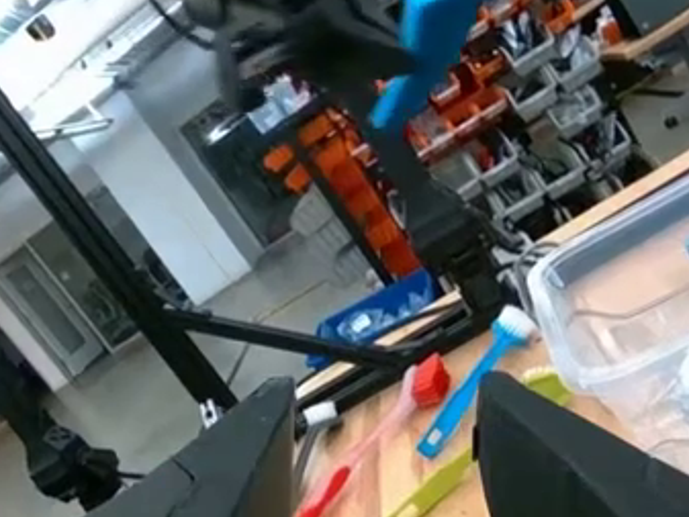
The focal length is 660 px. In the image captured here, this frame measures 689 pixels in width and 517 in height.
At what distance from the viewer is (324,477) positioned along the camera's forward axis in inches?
28.11

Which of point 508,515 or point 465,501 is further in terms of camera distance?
point 465,501

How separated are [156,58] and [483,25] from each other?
379.9 cm

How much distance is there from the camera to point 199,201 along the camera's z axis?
5556 millimetres

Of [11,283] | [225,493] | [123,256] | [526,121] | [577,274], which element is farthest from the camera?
[11,283]

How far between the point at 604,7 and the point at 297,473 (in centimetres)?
222.3

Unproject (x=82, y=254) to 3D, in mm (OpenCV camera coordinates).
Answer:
(-324, -5, 800)

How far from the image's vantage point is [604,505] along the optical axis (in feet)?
0.215

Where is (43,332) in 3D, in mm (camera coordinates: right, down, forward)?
(-2474, 605, 5277)

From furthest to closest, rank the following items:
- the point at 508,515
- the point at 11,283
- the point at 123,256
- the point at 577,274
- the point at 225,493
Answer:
the point at 11,283
the point at 123,256
the point at 577,274
the point at 508,515
the point at 225,493

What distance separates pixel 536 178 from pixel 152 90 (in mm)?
3944

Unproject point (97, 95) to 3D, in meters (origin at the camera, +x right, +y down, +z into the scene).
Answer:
(-2.035, -1.337, 5.370)

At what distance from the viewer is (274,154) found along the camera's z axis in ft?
10.285

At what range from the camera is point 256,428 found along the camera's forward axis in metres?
0.082

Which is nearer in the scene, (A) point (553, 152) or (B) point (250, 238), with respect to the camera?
(A) point (553, 152)

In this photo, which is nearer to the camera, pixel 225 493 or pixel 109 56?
pixel 225 493

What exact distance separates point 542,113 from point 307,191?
3.993 feet

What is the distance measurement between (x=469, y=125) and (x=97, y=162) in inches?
158.00

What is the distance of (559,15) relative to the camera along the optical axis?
7.473ft

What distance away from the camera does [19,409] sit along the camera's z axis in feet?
2.833

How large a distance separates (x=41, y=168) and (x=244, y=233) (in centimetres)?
482.8

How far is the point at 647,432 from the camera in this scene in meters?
0.326

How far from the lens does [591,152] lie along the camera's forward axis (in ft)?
7.865
